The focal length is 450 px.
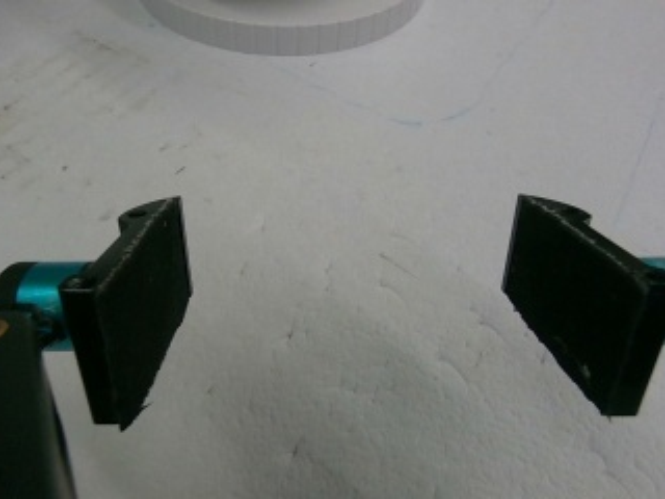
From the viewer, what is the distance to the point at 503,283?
11.3 centimetres

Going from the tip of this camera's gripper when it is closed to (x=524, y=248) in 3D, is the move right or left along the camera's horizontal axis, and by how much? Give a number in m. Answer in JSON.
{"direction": "right", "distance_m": 0.039}

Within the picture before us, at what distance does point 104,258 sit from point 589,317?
0.09m

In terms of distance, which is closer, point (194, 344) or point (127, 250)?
point (127, 250)

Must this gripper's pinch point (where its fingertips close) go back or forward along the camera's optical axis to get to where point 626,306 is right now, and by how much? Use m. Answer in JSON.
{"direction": "back", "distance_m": 0.037}

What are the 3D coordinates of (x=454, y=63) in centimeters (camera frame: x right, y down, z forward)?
(5.9, -9.1, 22.3)

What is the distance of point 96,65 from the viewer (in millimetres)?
204

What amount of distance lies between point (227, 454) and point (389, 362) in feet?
0.17

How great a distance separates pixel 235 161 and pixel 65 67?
0.10 metres

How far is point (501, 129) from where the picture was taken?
197mm

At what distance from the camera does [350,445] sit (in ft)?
0.39

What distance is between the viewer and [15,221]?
151 mm

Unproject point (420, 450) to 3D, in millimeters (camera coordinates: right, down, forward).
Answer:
(23, 53, 120)

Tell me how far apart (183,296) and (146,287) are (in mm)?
21

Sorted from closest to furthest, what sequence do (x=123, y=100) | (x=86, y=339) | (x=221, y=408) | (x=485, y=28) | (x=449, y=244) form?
(x=86, y=339) < (x=221, y=408) < (x=449, y=244) < (x=123, y=100) < (x=485, y=28)

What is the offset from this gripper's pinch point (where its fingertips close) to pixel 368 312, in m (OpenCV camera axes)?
(0.008, 0.013, 0.029)

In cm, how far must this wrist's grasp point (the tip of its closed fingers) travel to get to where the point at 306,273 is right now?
3.8

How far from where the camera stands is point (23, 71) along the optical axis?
198mm

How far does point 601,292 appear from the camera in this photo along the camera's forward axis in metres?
0.08

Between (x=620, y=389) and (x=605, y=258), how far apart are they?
0.88 inches

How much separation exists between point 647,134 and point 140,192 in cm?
21.3

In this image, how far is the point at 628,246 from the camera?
0.16 metres

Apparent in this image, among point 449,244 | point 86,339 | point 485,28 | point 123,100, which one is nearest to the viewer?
point 86,339

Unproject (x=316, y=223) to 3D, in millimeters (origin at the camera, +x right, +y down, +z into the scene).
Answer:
(-6, -9, 160)

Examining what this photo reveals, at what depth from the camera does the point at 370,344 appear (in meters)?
0.14

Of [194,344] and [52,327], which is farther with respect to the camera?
[194,344]

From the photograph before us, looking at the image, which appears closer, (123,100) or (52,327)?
(52,327)
